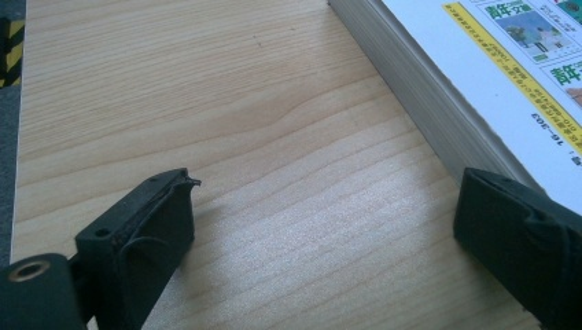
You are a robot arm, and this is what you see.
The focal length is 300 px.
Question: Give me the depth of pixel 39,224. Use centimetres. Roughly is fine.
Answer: 10 cm.

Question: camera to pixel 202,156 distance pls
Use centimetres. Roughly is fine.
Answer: 11 cm.

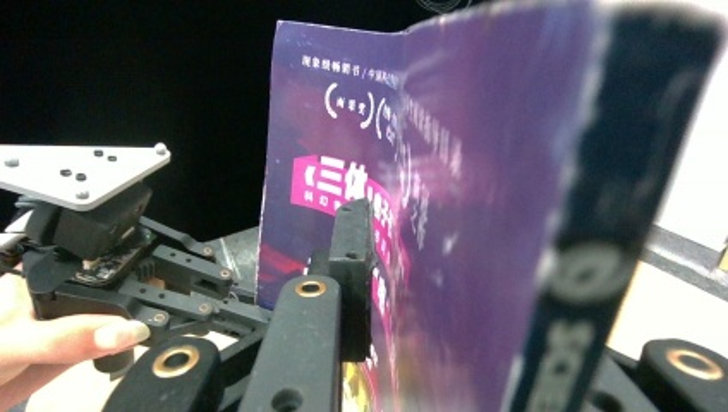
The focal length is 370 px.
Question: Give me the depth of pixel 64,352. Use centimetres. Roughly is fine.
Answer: 17 cm.

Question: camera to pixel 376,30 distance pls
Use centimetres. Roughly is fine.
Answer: 128 cm.

